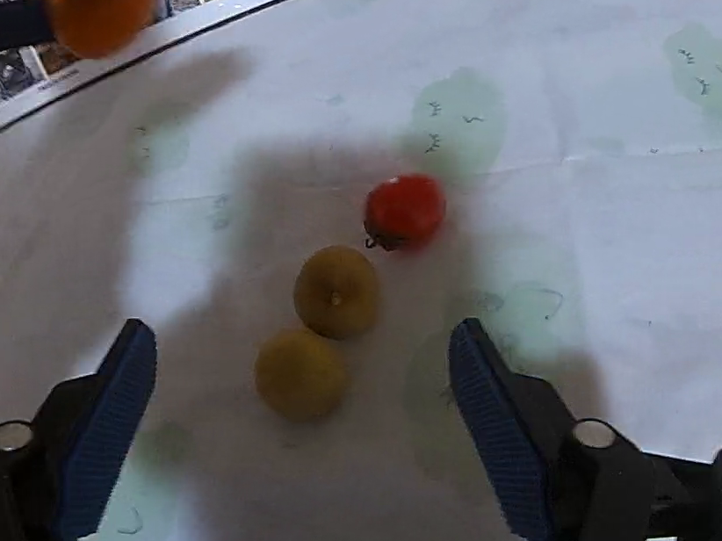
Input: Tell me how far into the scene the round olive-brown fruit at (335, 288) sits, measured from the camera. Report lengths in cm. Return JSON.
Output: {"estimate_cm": 15.7}
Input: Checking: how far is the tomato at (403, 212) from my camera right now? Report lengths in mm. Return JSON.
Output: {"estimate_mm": 168}
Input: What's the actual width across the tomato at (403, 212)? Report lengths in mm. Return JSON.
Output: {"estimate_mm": 26}
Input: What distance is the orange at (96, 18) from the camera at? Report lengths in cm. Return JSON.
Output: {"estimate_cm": 16.1}
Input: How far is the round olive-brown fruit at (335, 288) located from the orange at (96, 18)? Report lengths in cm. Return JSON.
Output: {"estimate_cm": 11.4}
